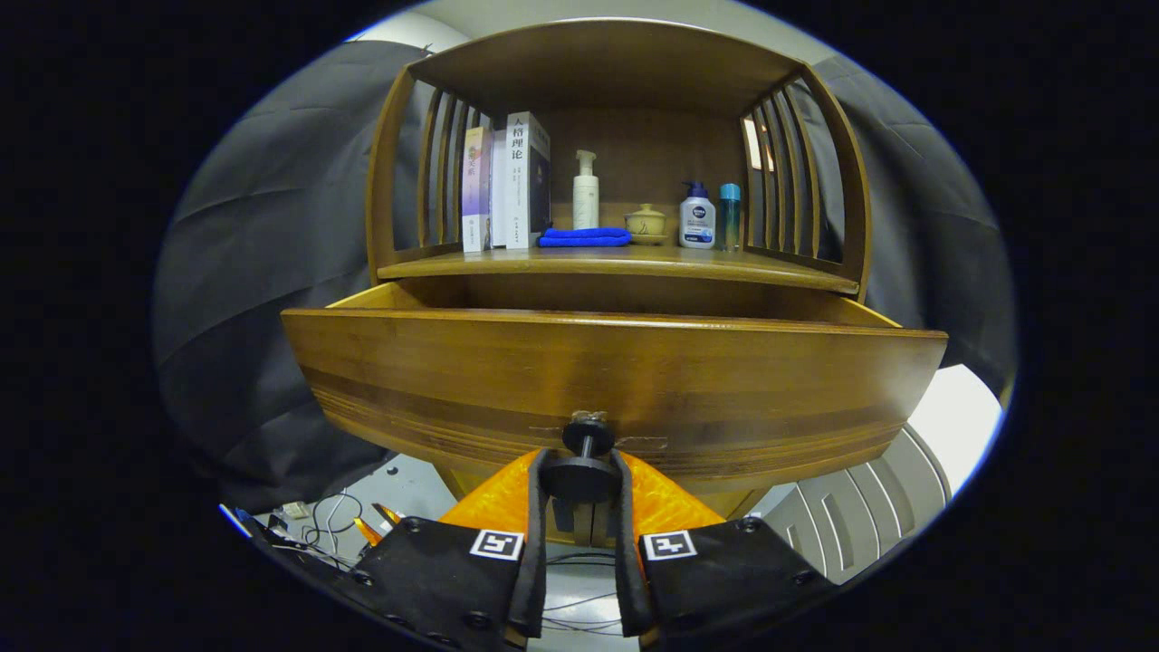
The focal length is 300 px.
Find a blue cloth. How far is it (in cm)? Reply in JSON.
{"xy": [583, 237], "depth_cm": 40.8}
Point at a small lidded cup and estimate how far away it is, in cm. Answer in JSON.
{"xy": [646, 223], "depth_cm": 45.3}
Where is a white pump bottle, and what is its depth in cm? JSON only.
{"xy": [585, 190], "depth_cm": 43.2}
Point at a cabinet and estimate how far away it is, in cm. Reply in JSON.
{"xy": [617, 263], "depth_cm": 24.5}
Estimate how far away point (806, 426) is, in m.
0.146
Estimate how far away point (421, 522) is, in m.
0.065
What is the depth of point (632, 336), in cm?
13.2
